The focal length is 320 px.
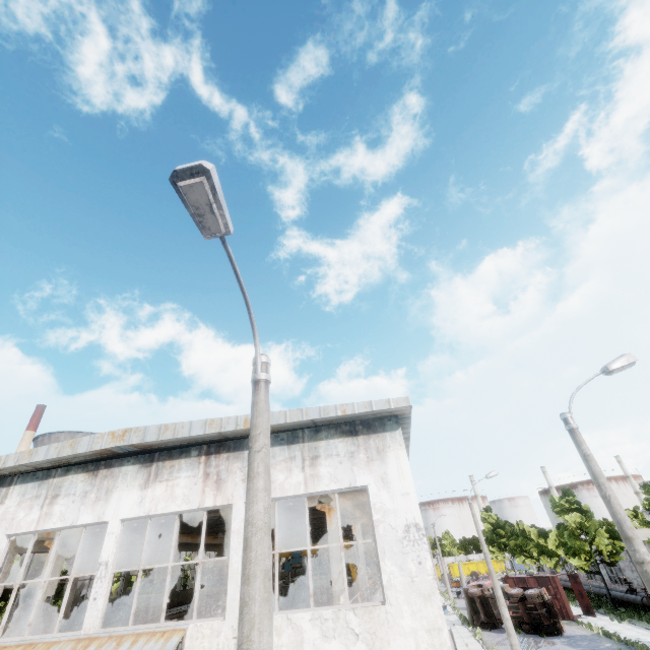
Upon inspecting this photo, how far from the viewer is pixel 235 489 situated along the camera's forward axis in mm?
9992

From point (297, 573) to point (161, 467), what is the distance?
181 ft

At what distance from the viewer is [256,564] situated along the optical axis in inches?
132

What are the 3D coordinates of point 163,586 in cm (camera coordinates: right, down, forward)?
(-984, 1588, 1973)

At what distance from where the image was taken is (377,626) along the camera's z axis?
7633mm

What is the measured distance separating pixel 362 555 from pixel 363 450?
12.7m

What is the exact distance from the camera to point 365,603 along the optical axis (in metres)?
8.02

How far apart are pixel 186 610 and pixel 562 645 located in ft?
85.3

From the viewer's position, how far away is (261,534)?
11.5 ft

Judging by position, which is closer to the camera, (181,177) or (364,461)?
(181,177)

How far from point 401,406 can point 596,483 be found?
191 inches

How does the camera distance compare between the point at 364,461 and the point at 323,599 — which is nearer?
the point at 364,461

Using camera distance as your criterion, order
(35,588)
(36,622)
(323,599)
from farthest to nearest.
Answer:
(323,599) → (35,588) → (36,622)

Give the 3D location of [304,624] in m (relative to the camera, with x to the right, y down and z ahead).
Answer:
(-0.51, 7.28, 7.91)

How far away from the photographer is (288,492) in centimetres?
964

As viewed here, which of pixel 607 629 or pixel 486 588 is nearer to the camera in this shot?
pixel 607 629

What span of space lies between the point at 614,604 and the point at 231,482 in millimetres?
39073

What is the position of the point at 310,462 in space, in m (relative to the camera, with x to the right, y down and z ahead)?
(-0.45, 4.23, 9.99)

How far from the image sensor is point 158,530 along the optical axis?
2444 centimetres

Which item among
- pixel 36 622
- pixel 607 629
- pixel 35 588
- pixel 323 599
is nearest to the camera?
pixel 36 622

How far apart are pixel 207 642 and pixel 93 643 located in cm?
300

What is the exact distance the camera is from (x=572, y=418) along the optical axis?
8.64 m

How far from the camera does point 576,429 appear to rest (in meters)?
8.45
